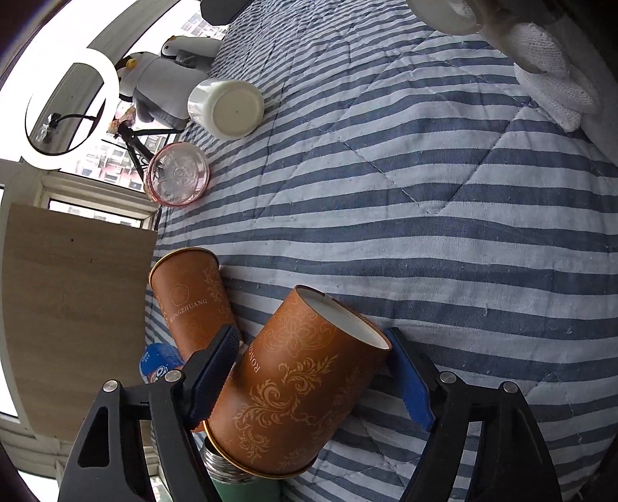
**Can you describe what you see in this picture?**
A gripper is at a brown patterned paper cup on a striped quilted cloth, with another similar cup, a few other containers, a penguin plush and a ring light near a window.

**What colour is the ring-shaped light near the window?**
White

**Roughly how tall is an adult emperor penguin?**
About 1.1 to 1.2 metres

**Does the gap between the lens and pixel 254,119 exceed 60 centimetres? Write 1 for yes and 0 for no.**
0

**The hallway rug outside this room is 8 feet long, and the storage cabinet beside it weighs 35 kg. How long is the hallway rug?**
The hallway rug is 8 feet long.

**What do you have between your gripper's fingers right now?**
A brown paper cup with a floral pattern is between my fingers.

